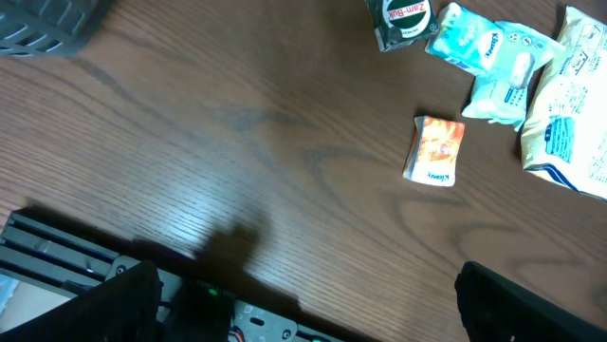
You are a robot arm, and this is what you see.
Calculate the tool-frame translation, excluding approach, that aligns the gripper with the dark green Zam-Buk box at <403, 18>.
In the tool frame, pointing the fingers straight at the dark green Zam-Buk box at <403, 18> calls for a shift of 10.5 cm to the right and 7.5 cm up.
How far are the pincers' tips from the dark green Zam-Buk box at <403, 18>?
Around 32.3 cm to the dark green Zam-Buk box at <403, 18>.
